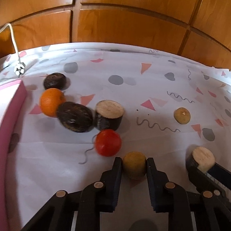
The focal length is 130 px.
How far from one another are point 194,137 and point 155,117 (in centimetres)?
7.1

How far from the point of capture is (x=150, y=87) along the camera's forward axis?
9.74 inches

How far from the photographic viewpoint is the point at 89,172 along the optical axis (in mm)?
116

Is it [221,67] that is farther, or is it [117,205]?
[221,67]

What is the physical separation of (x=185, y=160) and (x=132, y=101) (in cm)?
12.6

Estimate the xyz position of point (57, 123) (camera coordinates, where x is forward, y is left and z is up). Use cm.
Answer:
(15.5, 7.8, -0.9)

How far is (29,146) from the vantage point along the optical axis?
0.124m

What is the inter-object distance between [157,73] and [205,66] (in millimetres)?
317

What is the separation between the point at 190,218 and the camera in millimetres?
38

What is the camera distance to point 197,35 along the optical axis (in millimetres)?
334

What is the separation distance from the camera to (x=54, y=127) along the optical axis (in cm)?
15.0

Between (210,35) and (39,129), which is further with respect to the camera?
(210,35)

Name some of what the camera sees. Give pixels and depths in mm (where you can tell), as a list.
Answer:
- pink-rimmed tray [2, 136]
- red tomato [108, 142]: 124 mm
- dark oval fruit [74, 116]: 132 mm
- yellow-green round fruit [134, 164]: 104 mm

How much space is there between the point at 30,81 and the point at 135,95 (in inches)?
8.52

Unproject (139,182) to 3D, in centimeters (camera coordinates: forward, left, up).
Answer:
(11.5, -2.3, -7.0)

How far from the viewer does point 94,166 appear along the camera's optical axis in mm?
123

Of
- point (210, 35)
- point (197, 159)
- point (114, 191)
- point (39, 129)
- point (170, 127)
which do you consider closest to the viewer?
point (114, 191)

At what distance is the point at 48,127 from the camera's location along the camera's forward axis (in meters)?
0.149
